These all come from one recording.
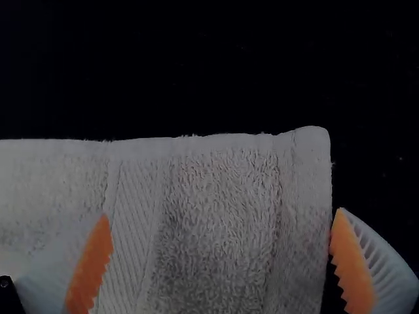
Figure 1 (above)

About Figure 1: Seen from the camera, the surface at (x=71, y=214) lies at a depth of 144 millimetres.
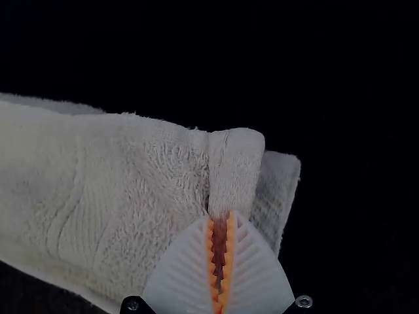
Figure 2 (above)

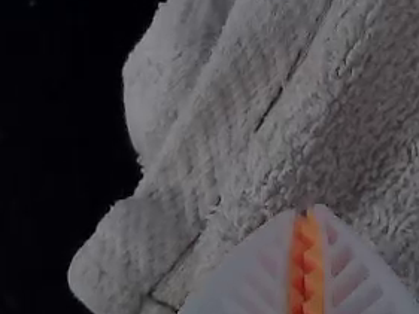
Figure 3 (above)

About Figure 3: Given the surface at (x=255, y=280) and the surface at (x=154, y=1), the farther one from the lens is the surface at (x=154, y=1).
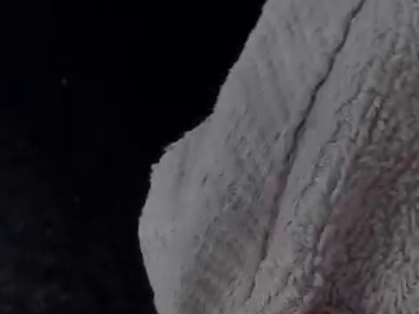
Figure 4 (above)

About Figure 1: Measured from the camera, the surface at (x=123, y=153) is 149 millimetres away.
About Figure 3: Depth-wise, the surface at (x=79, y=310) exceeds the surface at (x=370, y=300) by 103 millimetres.
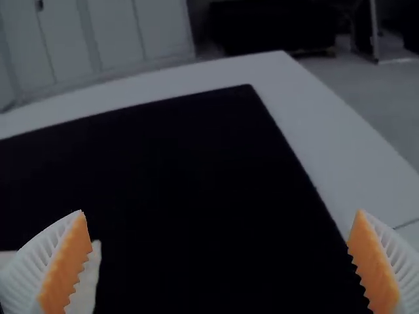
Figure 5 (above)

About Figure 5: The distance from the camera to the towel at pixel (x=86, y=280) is 402 millimetres.
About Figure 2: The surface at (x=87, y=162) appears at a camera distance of 154 millimetres.
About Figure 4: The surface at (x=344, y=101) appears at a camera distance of 137 millimetres.
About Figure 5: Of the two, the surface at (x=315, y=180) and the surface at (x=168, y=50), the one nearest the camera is the surface at (x=315, y=180).
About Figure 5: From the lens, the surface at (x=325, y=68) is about 2930 millimetres away.
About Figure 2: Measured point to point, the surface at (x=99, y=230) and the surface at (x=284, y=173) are 93 millimetres apart.
